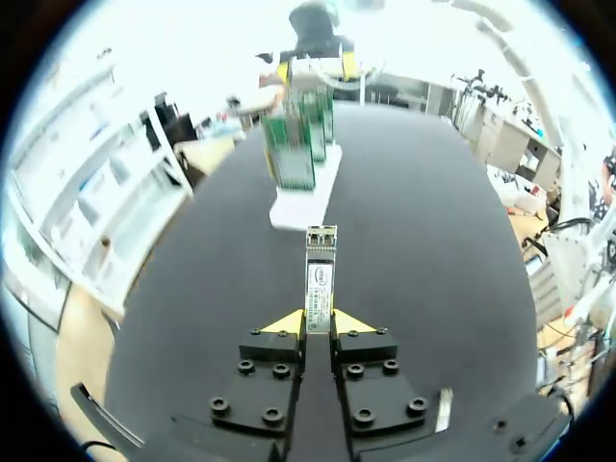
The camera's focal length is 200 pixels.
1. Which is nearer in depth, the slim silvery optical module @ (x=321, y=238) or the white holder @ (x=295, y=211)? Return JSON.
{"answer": "slim silvery optical module"}
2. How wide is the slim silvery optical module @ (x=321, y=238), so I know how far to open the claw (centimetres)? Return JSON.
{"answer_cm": 1.4}
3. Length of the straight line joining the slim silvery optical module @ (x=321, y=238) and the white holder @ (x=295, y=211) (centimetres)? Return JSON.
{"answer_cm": 22.4}
